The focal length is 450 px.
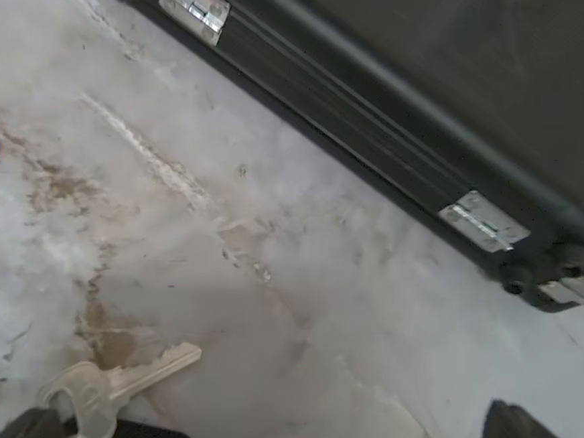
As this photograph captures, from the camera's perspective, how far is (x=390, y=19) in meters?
0.193

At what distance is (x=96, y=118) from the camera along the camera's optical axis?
0.611ft

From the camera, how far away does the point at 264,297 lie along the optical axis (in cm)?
18.9

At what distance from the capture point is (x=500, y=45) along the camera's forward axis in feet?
0.727

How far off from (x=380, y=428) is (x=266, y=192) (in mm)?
102

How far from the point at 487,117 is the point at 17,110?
0.642 feet

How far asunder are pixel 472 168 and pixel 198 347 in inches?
5.16

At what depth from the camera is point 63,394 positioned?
14.8 centimetres

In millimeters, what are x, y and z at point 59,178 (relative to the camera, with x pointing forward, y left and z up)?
(171, 91, 15)

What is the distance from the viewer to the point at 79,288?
0.528 feet

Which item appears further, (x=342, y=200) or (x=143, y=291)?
(x=342, y=200)

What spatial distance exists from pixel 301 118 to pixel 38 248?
123 mm

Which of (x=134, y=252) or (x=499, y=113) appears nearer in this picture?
(x=134, y=252)

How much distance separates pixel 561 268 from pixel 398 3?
131mm

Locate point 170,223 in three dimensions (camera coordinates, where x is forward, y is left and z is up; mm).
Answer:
(183, 50, -1)

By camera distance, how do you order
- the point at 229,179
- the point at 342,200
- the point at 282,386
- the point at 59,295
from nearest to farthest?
1. the point at 59,295
2. the point at 282,386
3. the point at 229,179
4. the point at 342,200

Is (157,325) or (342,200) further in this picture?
(342,200)

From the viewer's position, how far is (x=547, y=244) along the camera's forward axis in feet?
0.677

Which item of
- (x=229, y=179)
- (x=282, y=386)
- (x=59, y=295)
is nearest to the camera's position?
(x=59, y=295)

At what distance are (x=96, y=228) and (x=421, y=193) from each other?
14.4cm

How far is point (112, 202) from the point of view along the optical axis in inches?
6.94

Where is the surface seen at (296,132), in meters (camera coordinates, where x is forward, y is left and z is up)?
(0.227, -0.002, 0.042)

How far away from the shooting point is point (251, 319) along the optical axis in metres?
0.183
